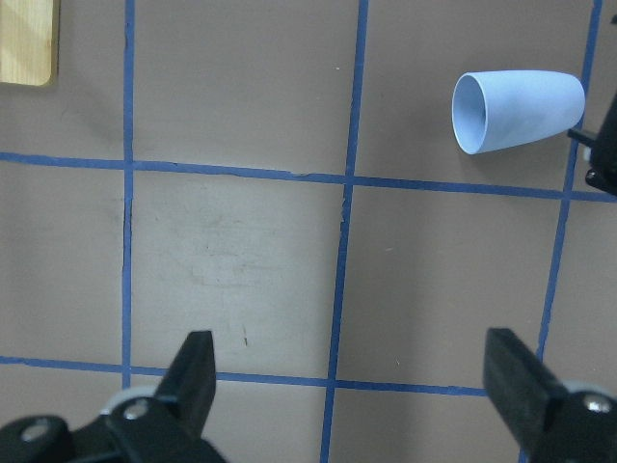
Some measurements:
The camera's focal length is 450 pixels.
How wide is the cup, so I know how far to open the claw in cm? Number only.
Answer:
6.7
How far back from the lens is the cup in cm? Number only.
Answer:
39.9
